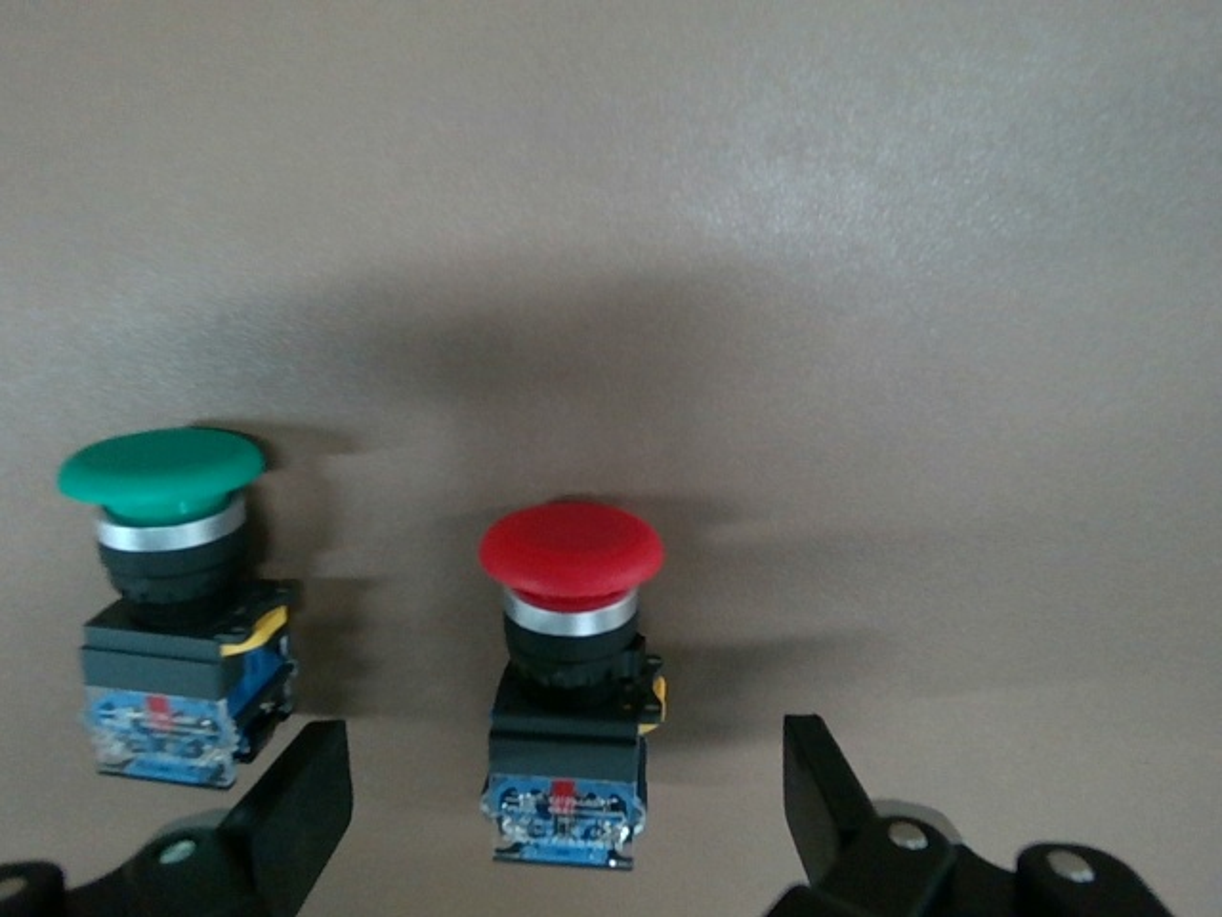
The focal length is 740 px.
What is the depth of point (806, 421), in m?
0.166
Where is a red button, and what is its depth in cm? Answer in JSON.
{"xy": [569, 554], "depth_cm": 15.5}
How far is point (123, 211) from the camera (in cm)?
16.7
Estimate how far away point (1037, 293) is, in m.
0.155
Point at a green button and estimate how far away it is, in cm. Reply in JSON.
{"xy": [155, 476], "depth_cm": 15.6}
